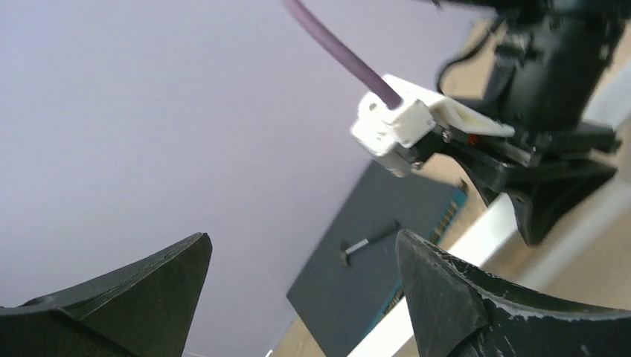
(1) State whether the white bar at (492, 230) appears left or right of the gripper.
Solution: Right.
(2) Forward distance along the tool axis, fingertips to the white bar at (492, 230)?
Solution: 5.7 cm.
